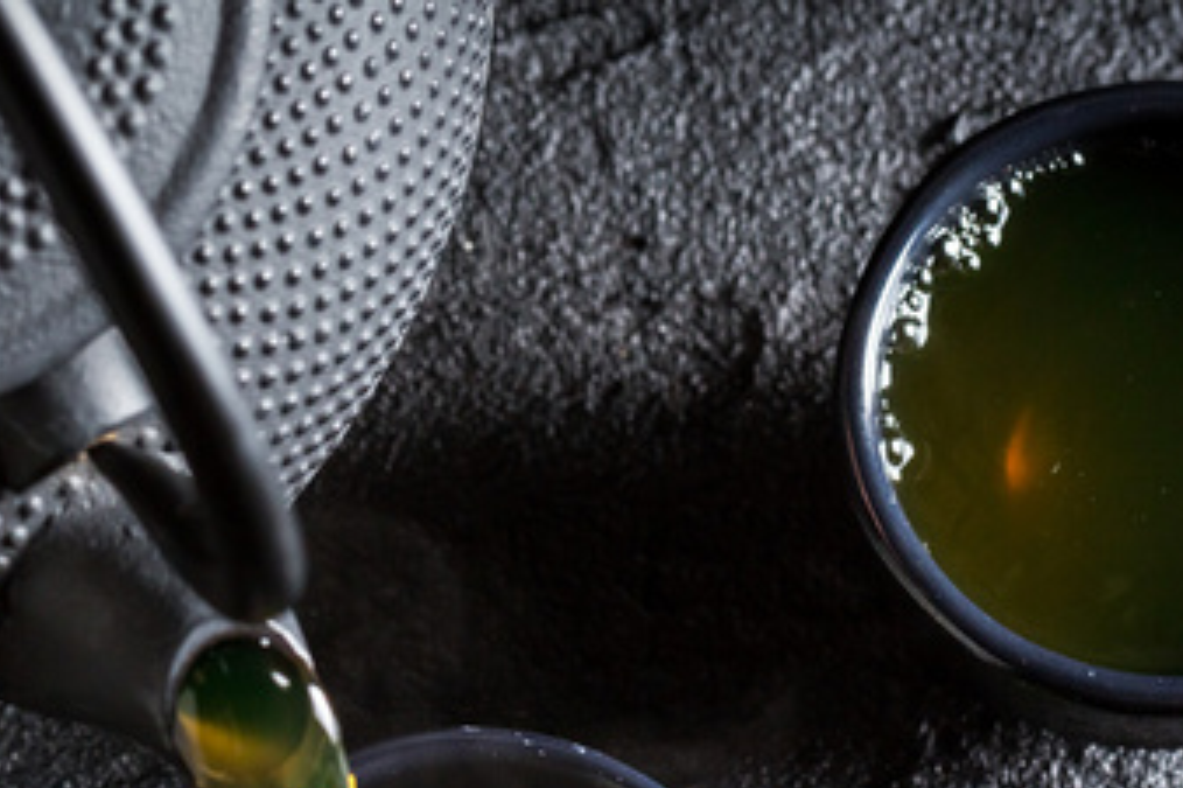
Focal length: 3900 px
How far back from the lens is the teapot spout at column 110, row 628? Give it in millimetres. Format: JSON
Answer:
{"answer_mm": 394}
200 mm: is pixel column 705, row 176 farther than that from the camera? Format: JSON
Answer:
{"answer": true}
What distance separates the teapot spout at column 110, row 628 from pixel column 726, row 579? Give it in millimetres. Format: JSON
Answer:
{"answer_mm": 132}
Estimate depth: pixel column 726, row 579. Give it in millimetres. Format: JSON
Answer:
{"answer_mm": 509}
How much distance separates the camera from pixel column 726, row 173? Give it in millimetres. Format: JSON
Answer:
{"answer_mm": 515}
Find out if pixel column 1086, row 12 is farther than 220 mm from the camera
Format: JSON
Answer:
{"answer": true}
